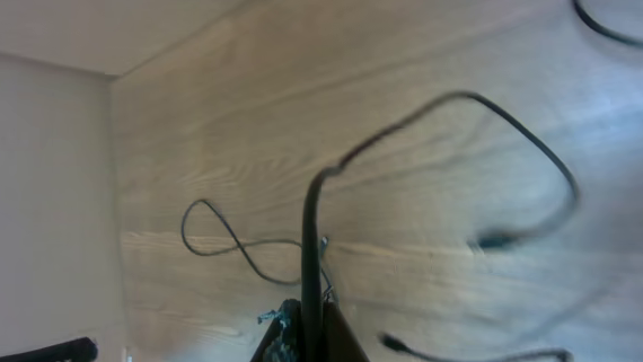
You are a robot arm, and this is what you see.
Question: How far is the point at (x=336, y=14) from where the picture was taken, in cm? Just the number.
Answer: 47.1

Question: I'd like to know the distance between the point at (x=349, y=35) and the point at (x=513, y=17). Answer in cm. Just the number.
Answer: 18.8

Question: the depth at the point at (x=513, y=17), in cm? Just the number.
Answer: 34.4

